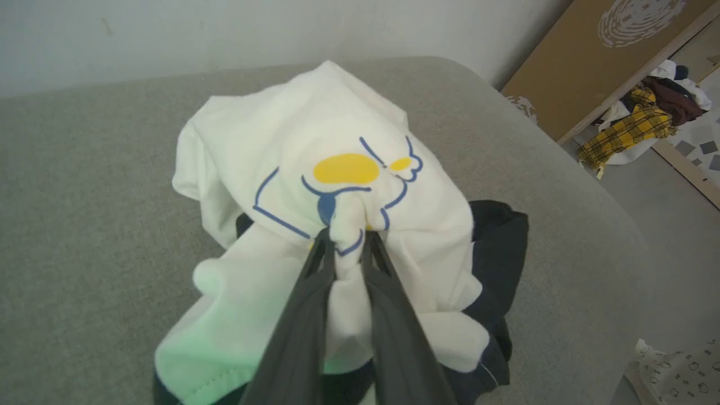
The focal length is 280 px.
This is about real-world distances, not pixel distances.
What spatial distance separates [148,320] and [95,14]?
345 mm

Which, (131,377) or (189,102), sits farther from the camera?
(189,102)

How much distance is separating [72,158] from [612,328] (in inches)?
19.20

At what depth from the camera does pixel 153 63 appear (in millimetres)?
353

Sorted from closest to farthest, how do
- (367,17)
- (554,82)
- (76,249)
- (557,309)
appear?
(76,249)
(557,309)
(367,17)
(554,82)

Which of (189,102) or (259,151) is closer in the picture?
(259,151)

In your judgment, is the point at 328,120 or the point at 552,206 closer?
the point at 328,120

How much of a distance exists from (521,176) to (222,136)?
349mm

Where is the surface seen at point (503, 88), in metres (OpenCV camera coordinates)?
(0.471, -0.349, 0.892)

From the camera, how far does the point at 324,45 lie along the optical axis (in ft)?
1.53

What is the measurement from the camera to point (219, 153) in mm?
143

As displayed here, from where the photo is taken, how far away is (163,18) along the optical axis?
0.32 metres

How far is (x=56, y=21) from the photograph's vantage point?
0.878ft

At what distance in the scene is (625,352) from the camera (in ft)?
0.84

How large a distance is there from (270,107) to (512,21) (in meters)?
0.80

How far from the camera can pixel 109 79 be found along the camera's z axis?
1.114 feet

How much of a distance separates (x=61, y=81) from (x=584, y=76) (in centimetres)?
106.9

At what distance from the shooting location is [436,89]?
16.85 inches

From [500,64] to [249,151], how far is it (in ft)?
3.04

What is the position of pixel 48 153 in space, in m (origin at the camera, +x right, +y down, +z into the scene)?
(-0.219, -0.030, 0.184)

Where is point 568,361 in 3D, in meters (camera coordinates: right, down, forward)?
(0.180, 0.142, 0.228)

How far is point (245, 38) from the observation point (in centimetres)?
39.1

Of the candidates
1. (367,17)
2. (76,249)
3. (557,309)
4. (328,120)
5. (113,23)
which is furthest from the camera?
(367,17)
